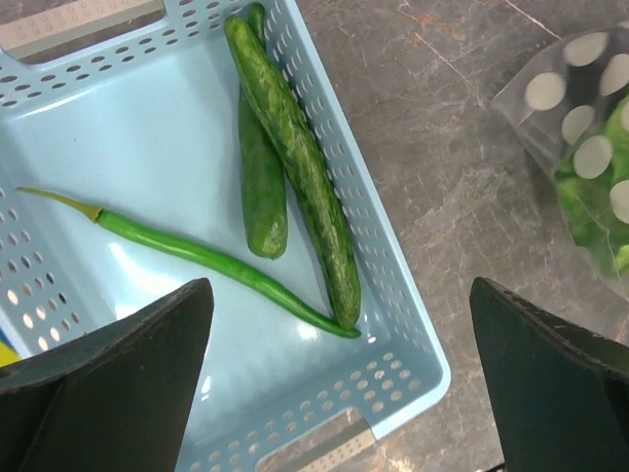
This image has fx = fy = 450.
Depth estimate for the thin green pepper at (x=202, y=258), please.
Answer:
316 mm
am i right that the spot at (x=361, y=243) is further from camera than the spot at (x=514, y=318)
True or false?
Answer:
true
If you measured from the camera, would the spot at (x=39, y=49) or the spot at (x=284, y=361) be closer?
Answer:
the spot at (x=39, y=49)
